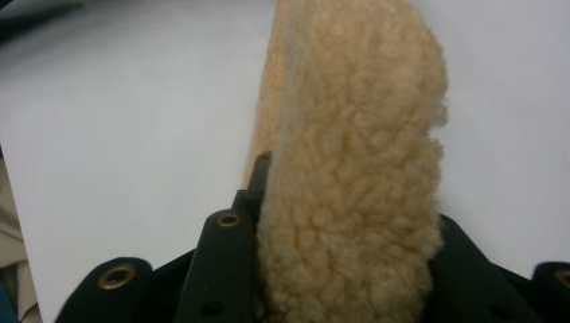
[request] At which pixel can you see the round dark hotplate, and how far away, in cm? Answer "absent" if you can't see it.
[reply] absent
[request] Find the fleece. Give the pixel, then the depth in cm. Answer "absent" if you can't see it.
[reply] (356, 101), 7.0cm
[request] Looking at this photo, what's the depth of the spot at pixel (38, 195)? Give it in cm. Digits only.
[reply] 17.3
